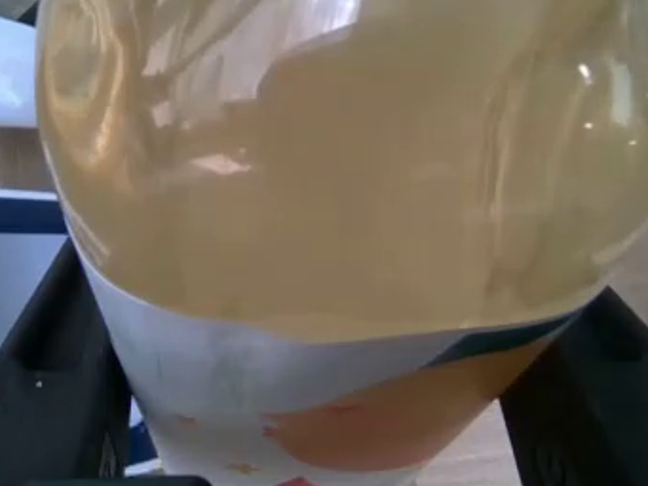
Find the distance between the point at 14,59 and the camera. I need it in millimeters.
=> 208 mm
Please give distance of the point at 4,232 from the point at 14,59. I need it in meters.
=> 0.065 m
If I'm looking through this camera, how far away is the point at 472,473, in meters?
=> 0.376 m
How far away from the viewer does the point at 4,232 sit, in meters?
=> 0.221 m
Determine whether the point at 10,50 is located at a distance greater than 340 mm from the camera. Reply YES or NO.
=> NO
